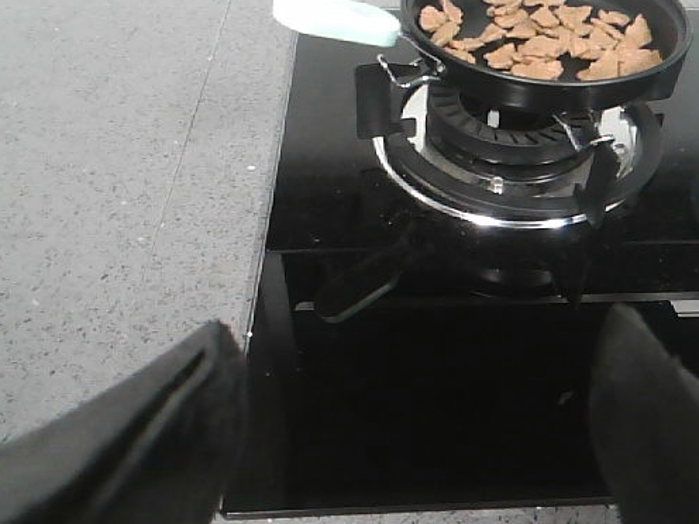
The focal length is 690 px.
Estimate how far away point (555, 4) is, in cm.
45.0
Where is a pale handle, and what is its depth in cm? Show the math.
Position in the image: (310, 13)
Edge pixels: (273, 5), (399, 31)
Size in the image = √((399 - 273)² + (31 - 5)²) = 129 px
Actual size ≈ 6.2 cm
Distance from the camera = focal length × actual size / size in the image = 690 × 6.2 / 129 = 33.2 cm
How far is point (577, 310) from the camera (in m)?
0.35
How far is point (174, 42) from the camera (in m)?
0.53
